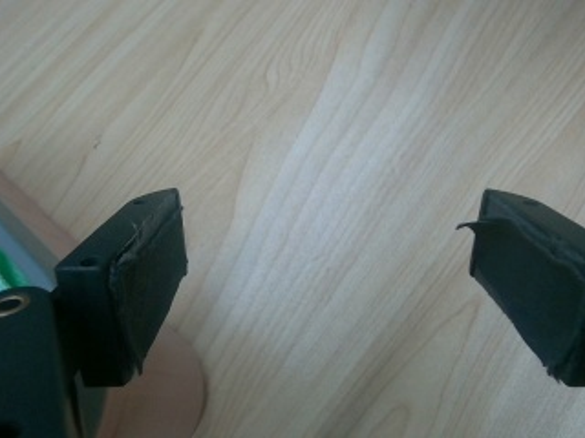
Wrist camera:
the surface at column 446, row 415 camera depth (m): 0.14
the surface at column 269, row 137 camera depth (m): 0.22
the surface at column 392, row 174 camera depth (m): 0.19
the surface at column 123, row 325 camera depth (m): 0.07
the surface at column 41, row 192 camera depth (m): 0.25
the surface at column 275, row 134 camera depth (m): 0.22
